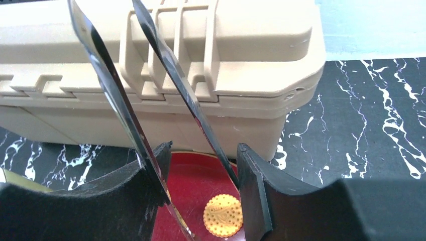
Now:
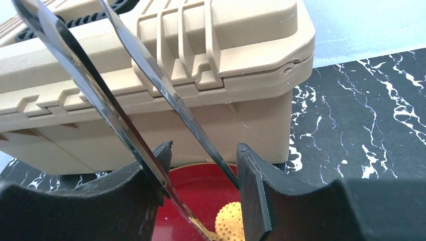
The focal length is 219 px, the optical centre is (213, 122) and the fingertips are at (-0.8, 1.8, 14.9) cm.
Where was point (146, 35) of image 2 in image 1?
[137, 34]
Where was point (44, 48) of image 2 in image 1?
[17, 26]
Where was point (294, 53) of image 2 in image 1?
[299, 82]
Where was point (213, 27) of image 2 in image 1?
[215, 39]
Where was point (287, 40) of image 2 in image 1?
[294, 65]
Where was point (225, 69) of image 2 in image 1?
[222, 88]
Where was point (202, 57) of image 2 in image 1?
[199, 67]
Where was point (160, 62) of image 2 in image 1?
[151, 70]
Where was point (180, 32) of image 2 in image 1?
[176, 37]
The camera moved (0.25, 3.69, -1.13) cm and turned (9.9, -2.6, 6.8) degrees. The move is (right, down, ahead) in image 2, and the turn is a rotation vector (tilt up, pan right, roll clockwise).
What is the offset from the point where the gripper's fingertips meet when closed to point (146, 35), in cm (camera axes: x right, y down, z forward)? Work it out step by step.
Same point in image 1: (137, 34)
Lens distortion: small
Corrected for the turn = (137, 34) rotated by (-9.9, 2.6, -6.8) degrees = (144, 85)
Parallax in y = 85 - 35 = 50 px
Pixels from centre = 85 - 122 = -37 px
Depth = (focal length * move down - pixels from centre * move ahead) / parallax = (219 * 3.69 - (-37) * (-1.13)) / 50 = (808.11 - 41.81) / 50 = 766.3 / 50 = 15.3 cm
Right of the camera = (x - centre x) * depth / focal length = (146 - 213) * 15.3 / 219 = -4.7 cm
Down from the camera = (y - centre y) * depth / focal length = (35 - 122) * 15.3 / 219 = -6.1 cm
Offset = (right, down, depth) - fingertips = (-4.7, -6.1, 15.3) - (-0.8, 1.8, 14.9) = (-3.9, -7.9, 0.4) cm
Between the fingers? no
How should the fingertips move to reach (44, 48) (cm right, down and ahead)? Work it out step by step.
Same point in image 1: (17, 26)
Lens distortion: small
Corrected for the turn = (17, 26) rotated by (-9.9, 2.6, -6.8) degrees = (36, 92)
Parallax in y = 92 - 48 = 44 px
Pixels from centre = 92 - 122 = -30 px
Depth = (focal length * move down - pixels from centre * move ahead) / parallax = (219 * 3.69 - (-30) * (-1.13)) / 44 = (808.11 - 33.9) / 44 = 774.21 / 44 = 17.6 cm
Right of the camera: about -13.8 cm
Down from the camera: about -6.0 cm
Offset = (right, down, depth) - fingertips = (-13.8, -6.0, 17.6) - (-0.8, 1.8, 14.9) = (-13.0, -7.8, 2.7) cm
Between the fingers? no
